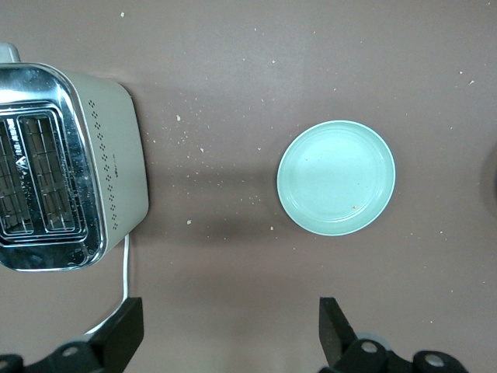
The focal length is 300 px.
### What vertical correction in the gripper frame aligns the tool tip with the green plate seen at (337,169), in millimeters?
67 millimeters up

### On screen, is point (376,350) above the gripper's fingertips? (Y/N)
N

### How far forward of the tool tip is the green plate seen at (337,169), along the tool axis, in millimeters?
364 millimeters

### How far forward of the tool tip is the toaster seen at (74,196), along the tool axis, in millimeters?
192 millimeters

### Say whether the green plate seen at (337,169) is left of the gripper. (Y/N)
N

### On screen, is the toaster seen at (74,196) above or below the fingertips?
above

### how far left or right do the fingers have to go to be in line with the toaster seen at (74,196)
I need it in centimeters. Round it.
20 centimeters left

